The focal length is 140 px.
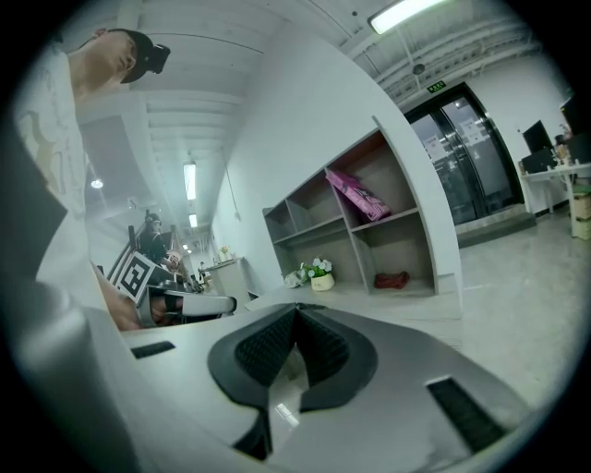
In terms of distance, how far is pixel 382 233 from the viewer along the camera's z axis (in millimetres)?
536

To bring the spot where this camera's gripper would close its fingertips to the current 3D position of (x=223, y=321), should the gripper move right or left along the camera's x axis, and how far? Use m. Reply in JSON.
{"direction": "left", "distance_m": 0.035}

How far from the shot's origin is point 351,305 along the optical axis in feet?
1.59

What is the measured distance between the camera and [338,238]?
720mm

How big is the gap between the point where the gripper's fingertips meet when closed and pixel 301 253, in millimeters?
881

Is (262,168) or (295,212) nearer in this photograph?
(295,212)

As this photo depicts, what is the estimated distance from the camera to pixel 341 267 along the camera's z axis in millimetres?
745

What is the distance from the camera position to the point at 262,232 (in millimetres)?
1405

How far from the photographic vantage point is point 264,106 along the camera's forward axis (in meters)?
0.93

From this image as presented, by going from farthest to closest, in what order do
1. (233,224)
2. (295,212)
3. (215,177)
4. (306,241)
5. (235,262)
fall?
(215,177), (233,224), (235,262), (306,241), (295,212)

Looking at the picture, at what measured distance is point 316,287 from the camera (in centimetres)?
73.8

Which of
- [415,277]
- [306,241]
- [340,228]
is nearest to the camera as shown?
[415,277]

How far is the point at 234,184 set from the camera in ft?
5.80

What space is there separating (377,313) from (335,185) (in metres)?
0.46

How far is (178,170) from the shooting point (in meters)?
1.92

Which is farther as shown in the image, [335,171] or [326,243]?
[326,243]

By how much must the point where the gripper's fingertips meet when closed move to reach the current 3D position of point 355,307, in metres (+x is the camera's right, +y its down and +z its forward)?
(0.228, 0.222, 0.356)

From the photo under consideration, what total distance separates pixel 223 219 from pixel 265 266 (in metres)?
1.67

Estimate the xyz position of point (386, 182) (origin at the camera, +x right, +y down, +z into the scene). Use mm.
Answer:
(358, -203, 475)

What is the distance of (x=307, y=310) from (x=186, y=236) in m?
5.22

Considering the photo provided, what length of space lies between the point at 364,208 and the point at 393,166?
0.23 meters

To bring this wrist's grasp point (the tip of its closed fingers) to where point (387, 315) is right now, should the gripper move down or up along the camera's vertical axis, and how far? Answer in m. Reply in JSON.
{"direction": "down", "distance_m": 0.198}

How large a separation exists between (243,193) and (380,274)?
5.226 ft

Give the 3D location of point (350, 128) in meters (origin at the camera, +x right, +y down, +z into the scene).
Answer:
(0.247, -0.477, 0.520)

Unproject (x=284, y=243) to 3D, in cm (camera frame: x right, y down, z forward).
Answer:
(-8.4, 7.3, 104.2)

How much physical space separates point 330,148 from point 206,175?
9.022ft
